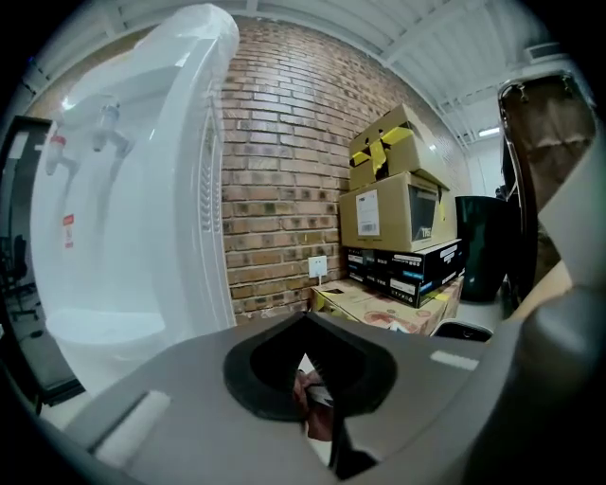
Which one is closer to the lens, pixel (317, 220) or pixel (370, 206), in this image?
pixel (370, 206)
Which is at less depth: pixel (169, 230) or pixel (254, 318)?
pixel (169, 230)
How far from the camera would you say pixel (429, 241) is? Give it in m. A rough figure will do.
0.37 m
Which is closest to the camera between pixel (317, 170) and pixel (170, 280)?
pixel (170, 280)
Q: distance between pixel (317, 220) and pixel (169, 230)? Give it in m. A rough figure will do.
0.55 m
